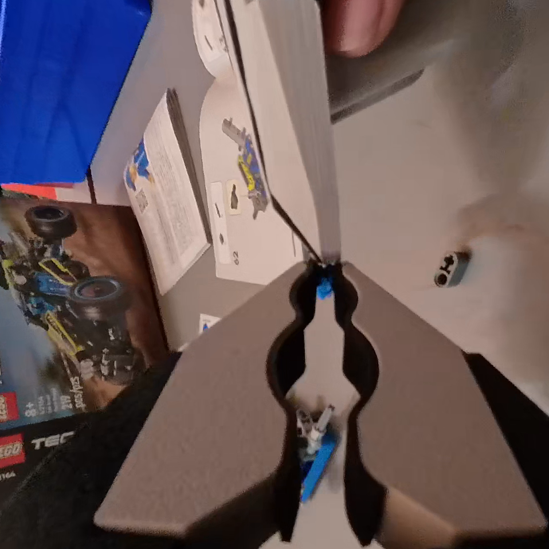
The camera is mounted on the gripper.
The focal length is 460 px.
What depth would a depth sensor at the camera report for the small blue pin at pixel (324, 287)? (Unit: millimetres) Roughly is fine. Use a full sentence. The distance between the lens and the small blue pin at pixel (324, 287) is 126 mm.
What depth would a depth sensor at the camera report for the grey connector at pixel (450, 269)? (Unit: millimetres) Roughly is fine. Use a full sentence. The distance between the lens and the grey connector at pixel (450, 269) is 173 mm.
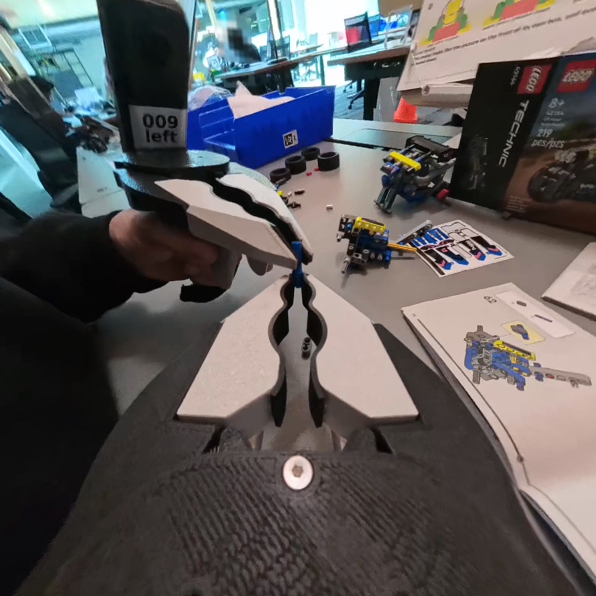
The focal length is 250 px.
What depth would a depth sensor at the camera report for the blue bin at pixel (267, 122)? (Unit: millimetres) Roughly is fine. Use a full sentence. The distance between the lens and the blue bin at pixel (267, 122) is 543 mm.
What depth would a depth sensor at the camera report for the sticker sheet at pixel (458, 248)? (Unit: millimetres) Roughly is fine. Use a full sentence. The distance between the lens and the sticker sheet at pixel (458, 248) is 275 mm.
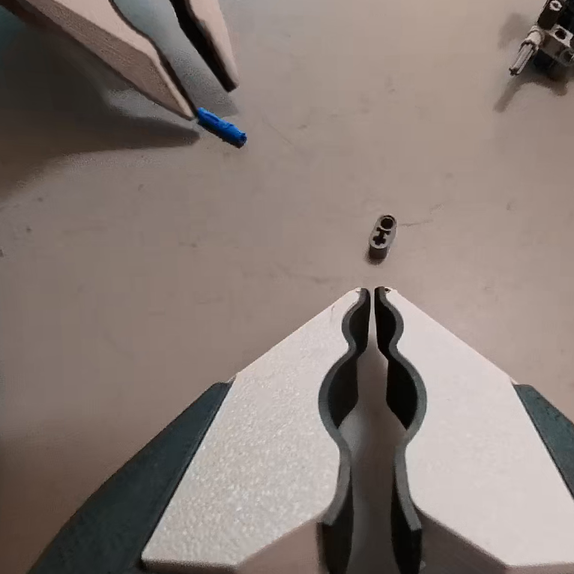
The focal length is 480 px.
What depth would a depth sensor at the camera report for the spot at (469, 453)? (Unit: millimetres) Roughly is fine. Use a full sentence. The distance between the lens and the spot at (469, 453) is 73 mm.
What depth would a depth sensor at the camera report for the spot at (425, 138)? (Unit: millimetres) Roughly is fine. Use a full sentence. The distance between the lens and the spot at (425, 138) is 202 mm.
